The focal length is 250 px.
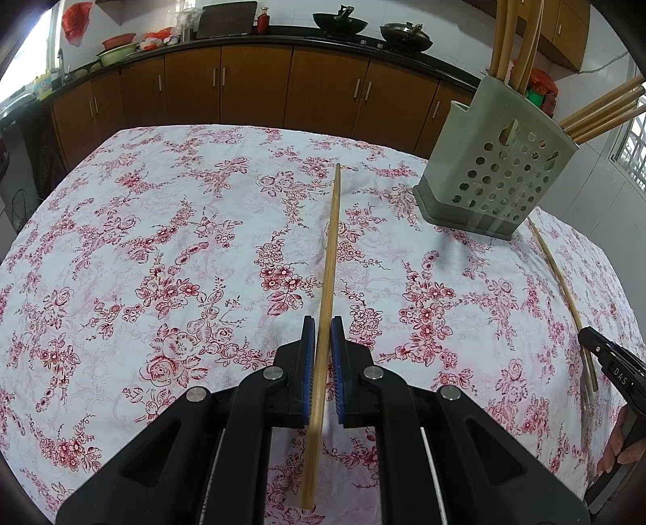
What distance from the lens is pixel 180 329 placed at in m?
0.12

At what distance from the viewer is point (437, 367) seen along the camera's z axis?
0.13m

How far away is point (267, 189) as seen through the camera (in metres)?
0.20

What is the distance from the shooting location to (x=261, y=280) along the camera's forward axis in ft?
0.48

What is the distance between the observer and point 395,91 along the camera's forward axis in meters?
1.03

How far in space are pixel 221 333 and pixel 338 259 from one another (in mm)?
89

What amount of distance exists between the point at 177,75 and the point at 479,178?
1.57 meters

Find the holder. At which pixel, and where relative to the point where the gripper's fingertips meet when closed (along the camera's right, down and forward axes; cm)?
[497,178], offset (15.4, -10.9, 4.0)

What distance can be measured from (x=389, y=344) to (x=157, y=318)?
0.13m

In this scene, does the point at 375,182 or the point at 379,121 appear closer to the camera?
the point at 375,182

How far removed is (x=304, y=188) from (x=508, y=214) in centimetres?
21.0

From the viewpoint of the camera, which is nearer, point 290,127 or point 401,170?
point 401,170

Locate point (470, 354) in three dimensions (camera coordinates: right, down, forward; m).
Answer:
(0.098, 0.061, 0.135)

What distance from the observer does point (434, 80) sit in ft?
3.11

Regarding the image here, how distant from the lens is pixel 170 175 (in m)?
0.20

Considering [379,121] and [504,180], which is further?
[379,121]

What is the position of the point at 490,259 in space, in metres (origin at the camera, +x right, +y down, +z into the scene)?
(0.163, -0.003, 0.201)

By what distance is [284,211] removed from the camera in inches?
7.43
